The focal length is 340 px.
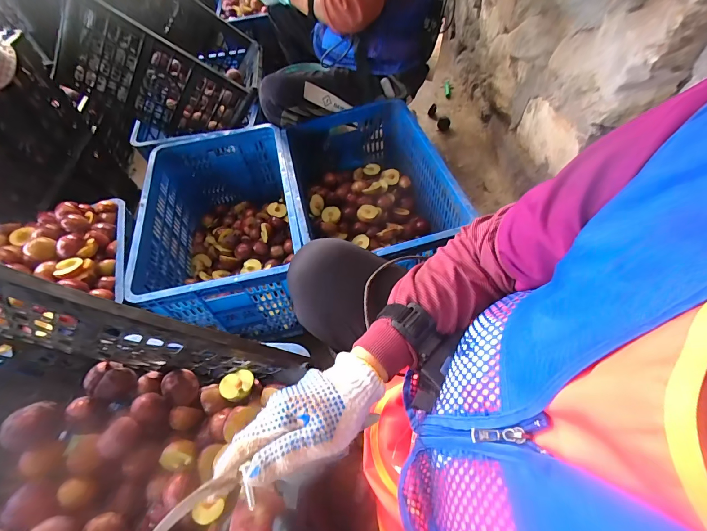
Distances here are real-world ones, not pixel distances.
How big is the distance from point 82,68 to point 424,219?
1.032 meters

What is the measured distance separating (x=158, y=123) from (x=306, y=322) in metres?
0.958

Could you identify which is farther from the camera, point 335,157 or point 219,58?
point 219,58

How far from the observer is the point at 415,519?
1.217ft

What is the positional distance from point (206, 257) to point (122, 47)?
0.581 m

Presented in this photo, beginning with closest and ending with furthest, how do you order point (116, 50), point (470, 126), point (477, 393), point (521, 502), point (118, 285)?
point (521, 502), point (477, 393), point (118, 285), point (116, 50), point (470, 126)

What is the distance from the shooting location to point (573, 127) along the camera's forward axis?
807mm

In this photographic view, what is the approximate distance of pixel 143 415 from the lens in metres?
0.512

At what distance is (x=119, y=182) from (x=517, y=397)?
4.590ft

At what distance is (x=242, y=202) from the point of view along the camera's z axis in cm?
117.7

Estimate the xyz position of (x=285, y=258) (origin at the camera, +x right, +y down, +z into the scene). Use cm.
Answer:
(-20.5, -2.1, 103.3)

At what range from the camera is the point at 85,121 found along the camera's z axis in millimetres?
1073

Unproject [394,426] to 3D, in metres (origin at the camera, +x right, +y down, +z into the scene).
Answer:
(0.055, 0.215, 0.457)

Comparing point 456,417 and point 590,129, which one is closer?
point 456,417

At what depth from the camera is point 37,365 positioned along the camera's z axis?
1.739 feet

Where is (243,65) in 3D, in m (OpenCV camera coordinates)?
(-0.413, -0.748, 1.284)

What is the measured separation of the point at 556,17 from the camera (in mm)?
886

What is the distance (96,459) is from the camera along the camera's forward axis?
488mm

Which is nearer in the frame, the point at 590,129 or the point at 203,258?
the point at 590,129

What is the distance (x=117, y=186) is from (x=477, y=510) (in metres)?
1.393

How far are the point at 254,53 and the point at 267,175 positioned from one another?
18.30 inches

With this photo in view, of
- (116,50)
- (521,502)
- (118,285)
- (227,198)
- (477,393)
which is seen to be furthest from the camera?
(227,198)

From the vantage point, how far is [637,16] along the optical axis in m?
0.659
